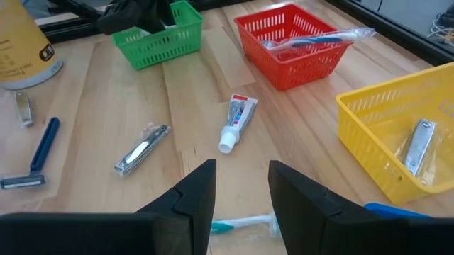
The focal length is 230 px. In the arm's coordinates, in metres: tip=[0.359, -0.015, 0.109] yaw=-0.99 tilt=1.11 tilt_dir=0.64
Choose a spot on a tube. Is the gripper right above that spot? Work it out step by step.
Tube: at (242, 107)
Where the gripper would land: (253, 246)
Offset right in the image: about -0.002 m
Offset up in the image: about 0.161 m
Image right, in the arm's axes = (cos(yaw), sin(yaw)) = (cos(-0.99), sin(-0.99)) = (0.549, -0.836)
Image up, in the arm's axes = (-sin(yaw), cos(yaw)) = (0.836, 0.549)
Move = offset right * image right + offset up * image up = -0.002 * (0.549, -0.836) + 0.161 * (0.836, 0.549) = (0.133, 0.090) m
Goal = tip + move = (0.359, -0.015) + (0.133, 0.090) = (0.492, 0.075) m
Distance to move = sqrt(0.133^2 + 0.090^2) = 0.161 m
Lined up (within 0.02 m)? 0.161 >= 0.02, so no
